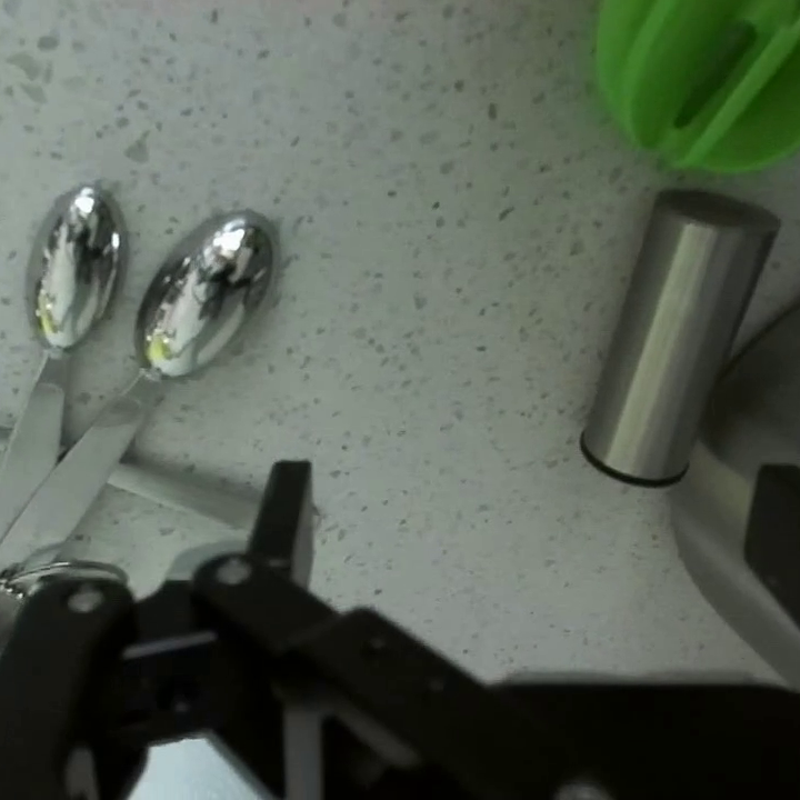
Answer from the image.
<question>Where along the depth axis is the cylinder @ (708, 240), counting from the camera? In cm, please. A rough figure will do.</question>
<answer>Roughly 21 centimeters from the viewpoint.</answer>
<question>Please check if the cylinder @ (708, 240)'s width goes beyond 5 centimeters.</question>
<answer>No</answer>
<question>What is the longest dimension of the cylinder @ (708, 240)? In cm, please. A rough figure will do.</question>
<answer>Estimated 8 centimeters.</answer>
